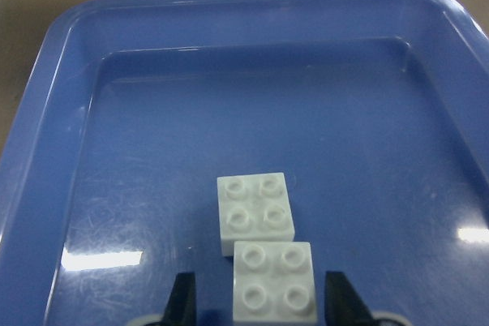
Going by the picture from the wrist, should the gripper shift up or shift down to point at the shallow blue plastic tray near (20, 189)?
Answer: Up.
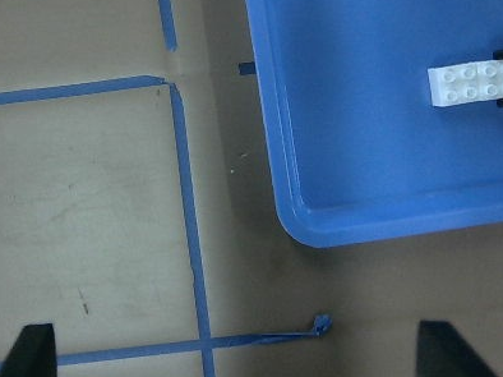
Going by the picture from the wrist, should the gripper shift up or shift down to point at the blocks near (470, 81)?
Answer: Up.
